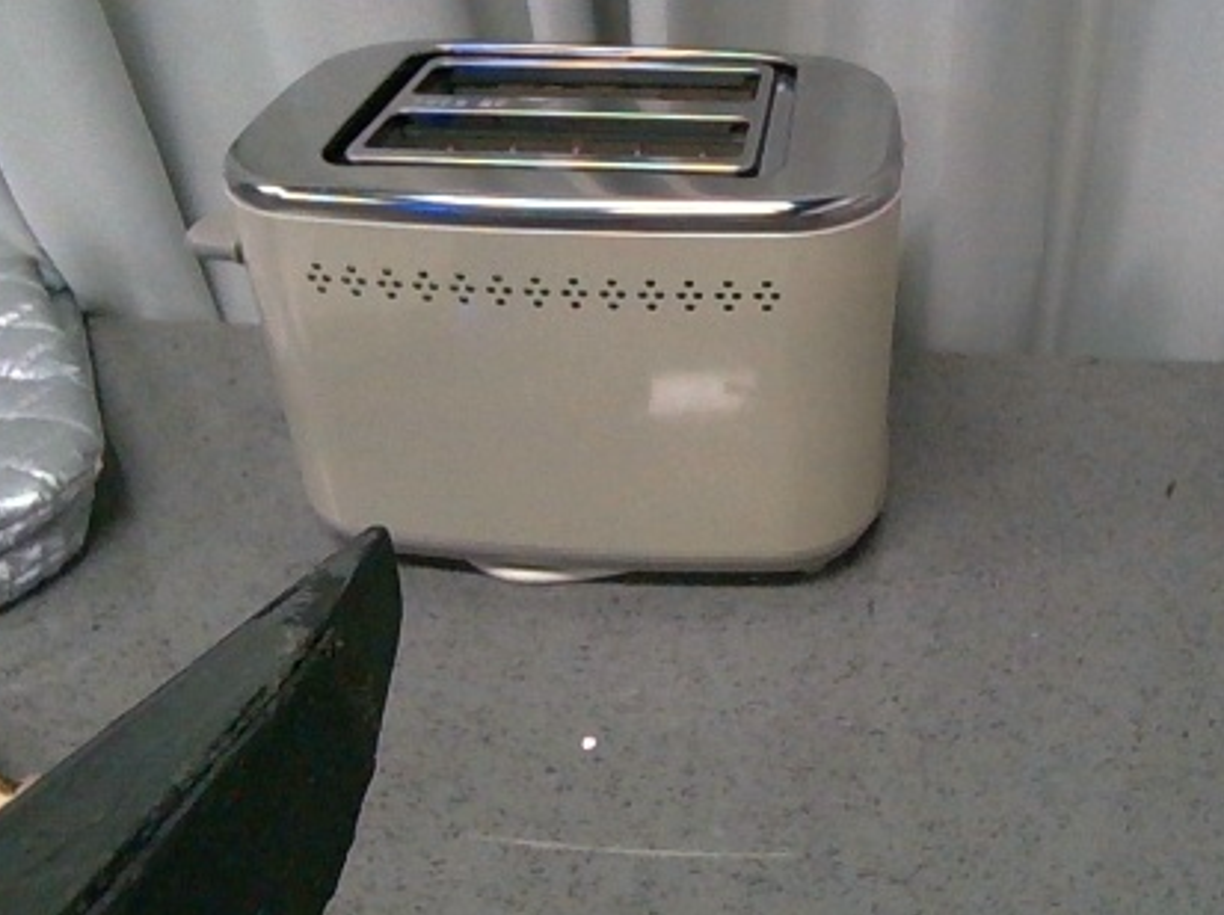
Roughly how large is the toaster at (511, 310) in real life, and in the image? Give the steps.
Real span ≈ 23.5 cm
Endpoints: (258, 304), (889, 321)
Span in pixels = sqrt((889 - 258)^2 + (321 - 304)^2) = 631 px
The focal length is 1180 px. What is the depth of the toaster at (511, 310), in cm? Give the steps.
Depth = focal length * real span / span in pixels = 1180 * 23.5 / 631 = 43.9 cm
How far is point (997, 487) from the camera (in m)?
0.545
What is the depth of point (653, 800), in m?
0.404
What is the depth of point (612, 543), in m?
0.475
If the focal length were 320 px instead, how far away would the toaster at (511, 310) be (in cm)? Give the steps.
Depth = focal length * real span / span in pixels = 320 * 23.5 / 631 = 11.9 cm
